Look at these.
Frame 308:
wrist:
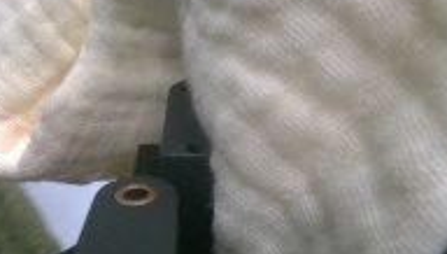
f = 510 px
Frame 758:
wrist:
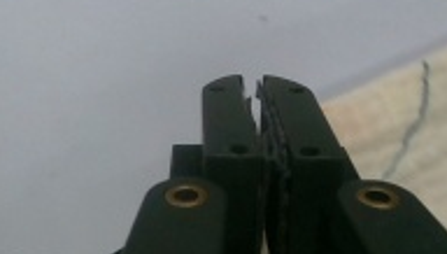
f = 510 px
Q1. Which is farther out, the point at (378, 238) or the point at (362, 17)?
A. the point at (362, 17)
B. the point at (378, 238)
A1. A. the point at (362, 17)

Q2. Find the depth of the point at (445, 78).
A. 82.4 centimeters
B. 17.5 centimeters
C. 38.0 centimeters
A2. B. 17.5 centimeters

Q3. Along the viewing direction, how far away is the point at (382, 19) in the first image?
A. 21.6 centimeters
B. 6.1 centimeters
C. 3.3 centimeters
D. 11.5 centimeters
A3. B. 6.1 centimeters

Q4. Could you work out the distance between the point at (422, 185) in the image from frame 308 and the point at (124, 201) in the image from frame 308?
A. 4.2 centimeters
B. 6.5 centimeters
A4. A. 4.2 centimeters

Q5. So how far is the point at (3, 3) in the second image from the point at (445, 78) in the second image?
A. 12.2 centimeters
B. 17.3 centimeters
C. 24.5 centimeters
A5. B. 17.3 centimeters

